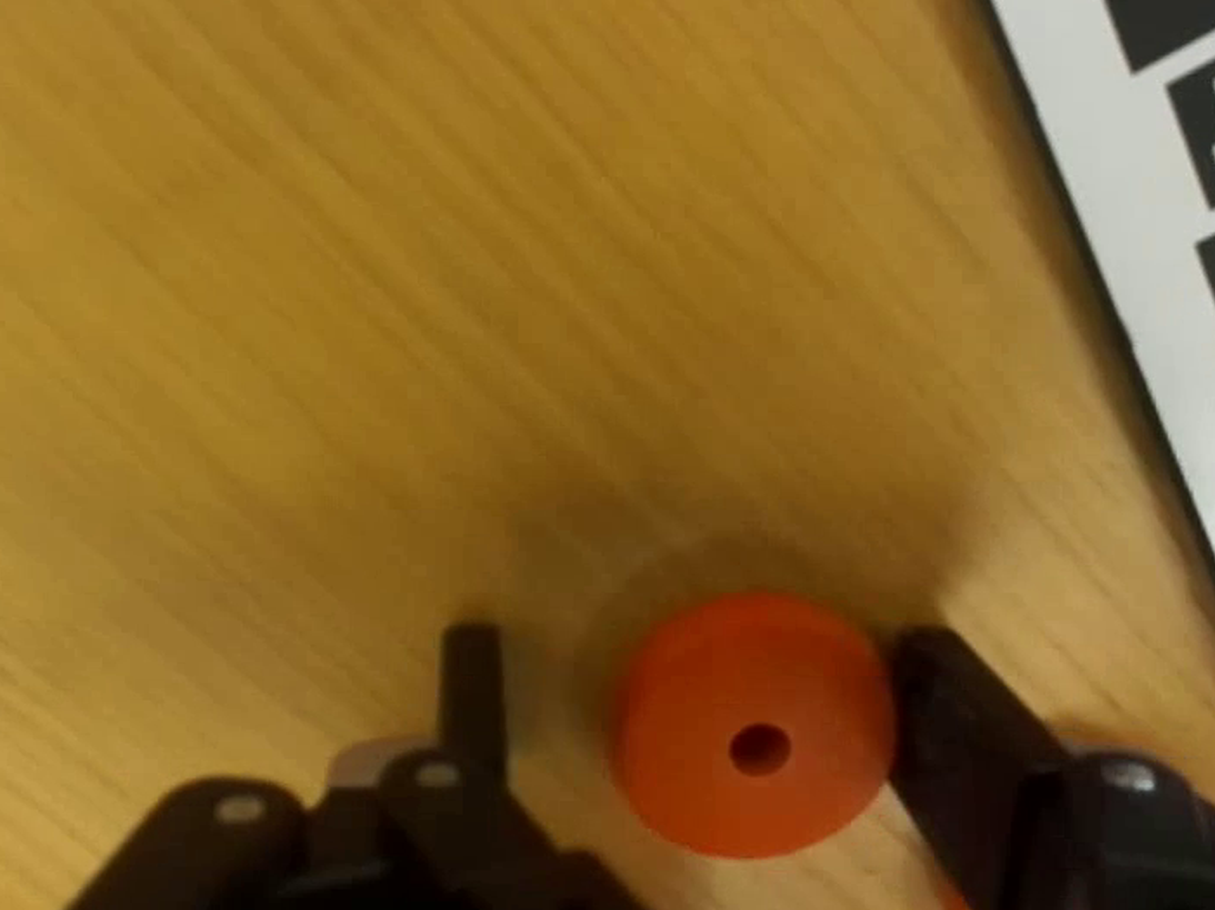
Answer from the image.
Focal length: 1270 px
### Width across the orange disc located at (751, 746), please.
1.4 inches

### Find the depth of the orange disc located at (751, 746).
6.5 inches

